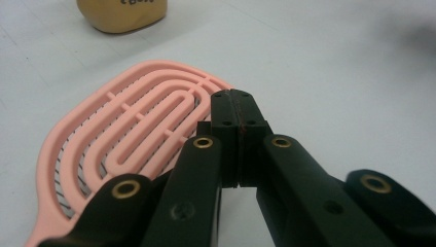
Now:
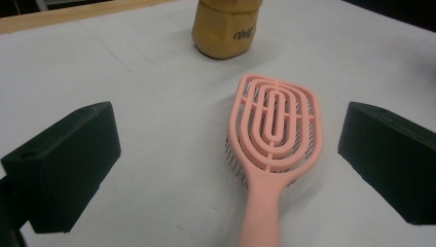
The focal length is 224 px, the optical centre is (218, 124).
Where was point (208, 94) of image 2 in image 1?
[77, 84]
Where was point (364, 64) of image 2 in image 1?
[317, 31]
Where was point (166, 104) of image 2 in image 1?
[5, 103]
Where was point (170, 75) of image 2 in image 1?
[32, 60]
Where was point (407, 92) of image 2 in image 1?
[366, 66]
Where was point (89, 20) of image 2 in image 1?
out of view
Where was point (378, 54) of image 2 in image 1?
[340, 17]
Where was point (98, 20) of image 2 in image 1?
out of view
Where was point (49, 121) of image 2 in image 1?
out of view
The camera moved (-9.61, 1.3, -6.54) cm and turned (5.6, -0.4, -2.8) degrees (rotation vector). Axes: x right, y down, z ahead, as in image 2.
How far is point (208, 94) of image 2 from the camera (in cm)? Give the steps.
Match in image 1: (77, 84)
Lens distortion: small
Corrected for the turn = (77, 84) rotated by (-5.6, 0.4, 2.8) degrees = (83, 100)
Shift in x = 83 - 208 = -125 px
Pixels from centre = 83 - 218 = -135 px
Depth = (focal length × move right - pixels from centre × move ahead) / shift = (224 × (-9.61) - (-135) × (-6.54)) / (-125) = (-2152.64 - 882.9) / (-125) = -3035.54 / (-125) = 24.3 cm
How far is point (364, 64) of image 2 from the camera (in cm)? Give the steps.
Match in image 1: (317, 31)
Lens distortion: small
Corrected for the turn = (317, 31) rotated by (-5.6, 0.4, 2.8) degrees = (319, 60)
Shift in x = 319 - 364 = -45 px
Pixels from centre = 319 - 218 = 101 px
Depth = (focal length × move right - pixels from centre × move ahead) / shift = (224 × (-9.61) - 101 × (-6.54)) / (-45) = (-2152.64 - (-660.54)) / (-45) = -1492.1 / (-45) = 33.2 cm
